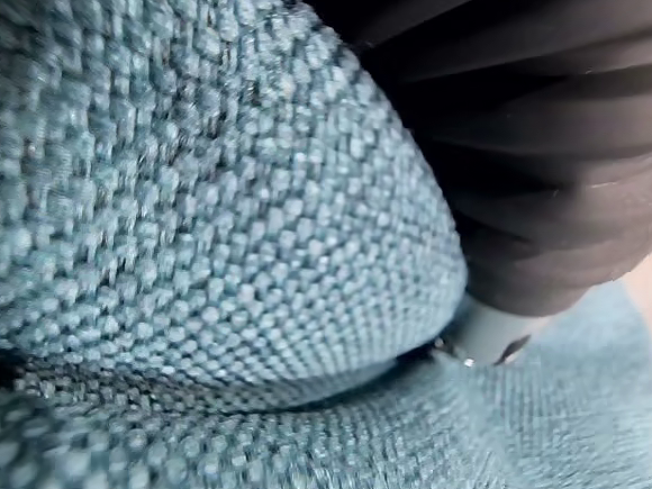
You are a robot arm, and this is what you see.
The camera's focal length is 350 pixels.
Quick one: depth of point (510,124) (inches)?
2.5 in

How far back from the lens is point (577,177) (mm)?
67 mm

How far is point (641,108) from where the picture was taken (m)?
0.058 m

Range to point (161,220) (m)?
0.052 m

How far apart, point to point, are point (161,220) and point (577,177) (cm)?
7.4 cm

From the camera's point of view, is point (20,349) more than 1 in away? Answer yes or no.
Yes

